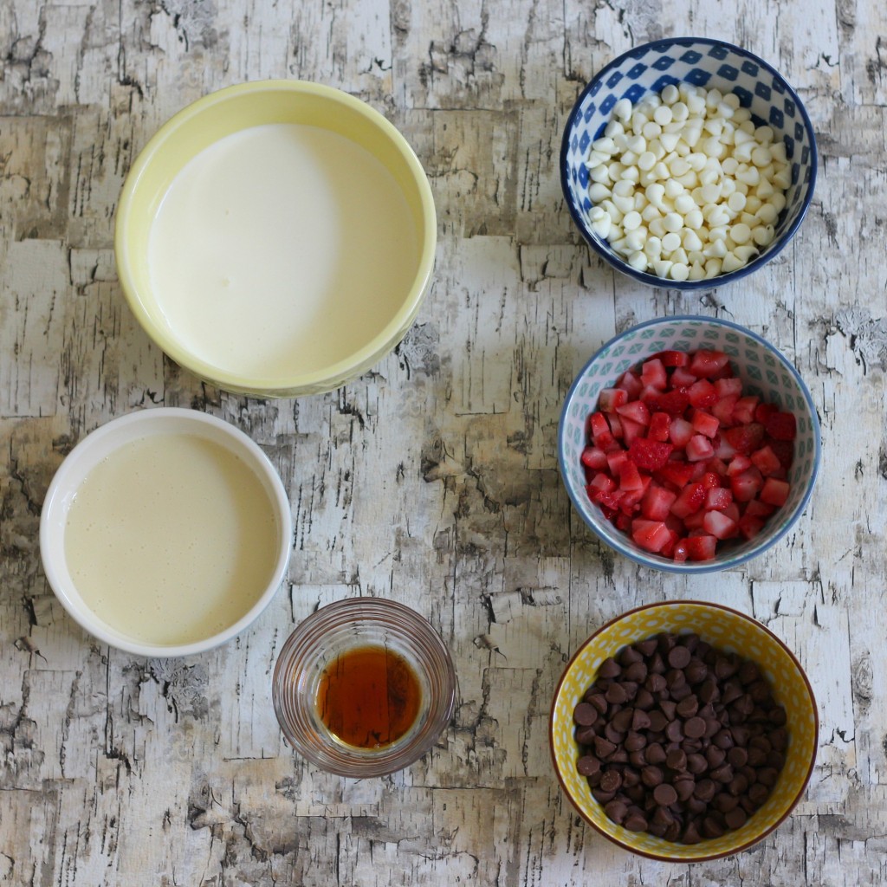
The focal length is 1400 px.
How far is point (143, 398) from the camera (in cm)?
67.5
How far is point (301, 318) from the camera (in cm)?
63.4
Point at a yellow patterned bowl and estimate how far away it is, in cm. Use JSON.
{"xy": [728, 640], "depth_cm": 64.5}
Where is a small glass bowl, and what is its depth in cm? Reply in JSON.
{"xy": [339, 641], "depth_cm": 66.2}
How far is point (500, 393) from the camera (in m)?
0.675
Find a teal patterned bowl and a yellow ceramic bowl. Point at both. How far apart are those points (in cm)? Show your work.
Teal patterned bowl: at (754, 380), depth ≈ 65.1 cm
Yellow ceramic bowl: at (346, 269), depth ≈ 63.7 cm
Offset in the image plane ≈ 19.5 cm
Depth offset = 65.1 - 63.7 = 1.4 cm
Straight-line distance = sqrt(offset in the image plane^2 + depth offset^2) = sqrt(19.5^2 + 1.4^2) = 19.6 cm
